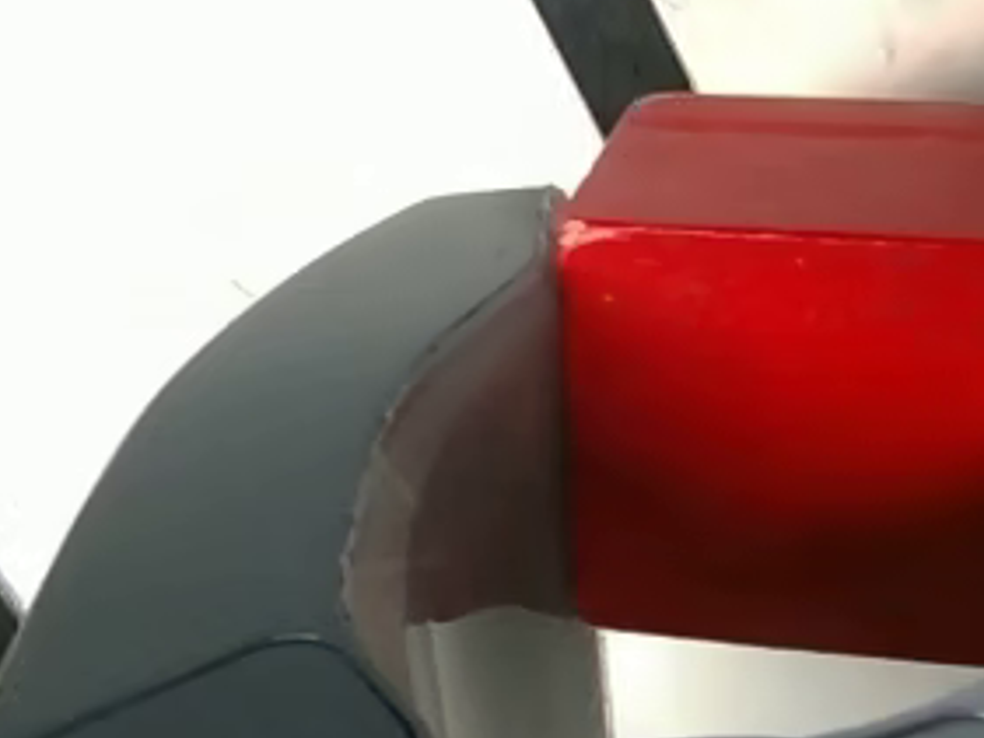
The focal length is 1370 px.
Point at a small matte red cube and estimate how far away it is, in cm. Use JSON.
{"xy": [814, 292], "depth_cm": 10.5}
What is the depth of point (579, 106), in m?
0.231
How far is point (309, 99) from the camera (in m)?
0.241
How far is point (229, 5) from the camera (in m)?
0.238
